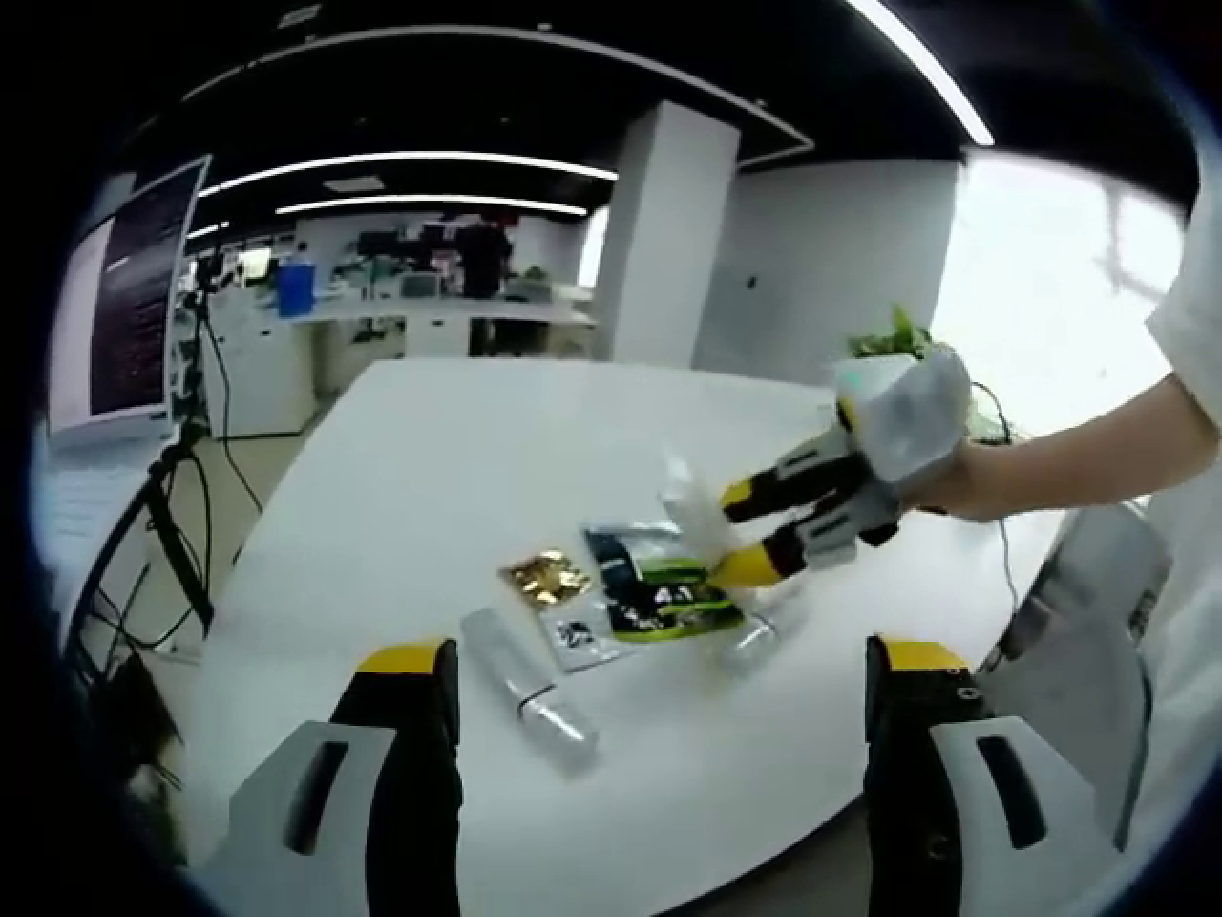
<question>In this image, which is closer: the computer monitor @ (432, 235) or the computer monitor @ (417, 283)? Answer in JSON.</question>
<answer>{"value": "computer monitor @ (417, 283)"}</answer>
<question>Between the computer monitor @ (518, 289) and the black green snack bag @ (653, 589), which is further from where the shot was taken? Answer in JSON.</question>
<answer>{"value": "computer monitor"}</answer>
